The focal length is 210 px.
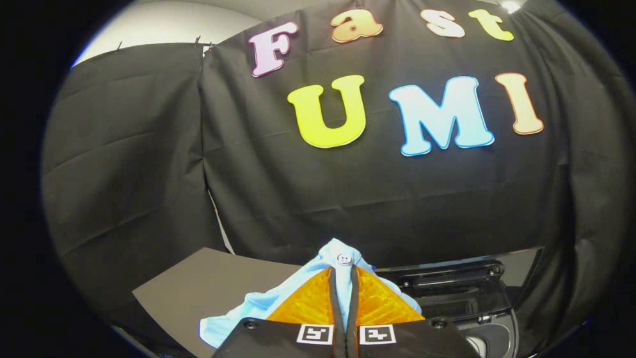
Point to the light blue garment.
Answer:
[343, 266]

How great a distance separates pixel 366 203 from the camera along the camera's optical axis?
2.673 feet

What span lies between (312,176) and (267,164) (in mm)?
217

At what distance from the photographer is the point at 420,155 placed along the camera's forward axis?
2.284 feet

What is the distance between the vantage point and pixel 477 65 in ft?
1.703

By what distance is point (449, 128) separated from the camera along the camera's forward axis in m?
0.625

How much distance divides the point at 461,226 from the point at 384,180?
0.383 meters

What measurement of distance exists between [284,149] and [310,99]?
0.267m

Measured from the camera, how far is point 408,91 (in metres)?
0.668

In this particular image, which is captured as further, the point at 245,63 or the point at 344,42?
the point at 245,63

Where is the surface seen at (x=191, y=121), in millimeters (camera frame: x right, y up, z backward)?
(-650, 332, -885)

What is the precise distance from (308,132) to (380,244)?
0.622 metres

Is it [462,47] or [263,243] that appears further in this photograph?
[263,243]

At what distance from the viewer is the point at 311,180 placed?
0.879 meters

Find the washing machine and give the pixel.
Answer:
(477, 311)

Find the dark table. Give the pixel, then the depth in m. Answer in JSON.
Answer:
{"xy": [202, 285], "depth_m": 0.328}

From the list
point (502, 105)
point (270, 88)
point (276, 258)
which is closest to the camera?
point (502, 105)

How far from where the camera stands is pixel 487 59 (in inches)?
19.25

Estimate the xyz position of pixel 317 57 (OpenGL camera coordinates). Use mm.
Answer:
(-27, 619, -793)

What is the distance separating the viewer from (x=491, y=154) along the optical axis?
56.7 cm
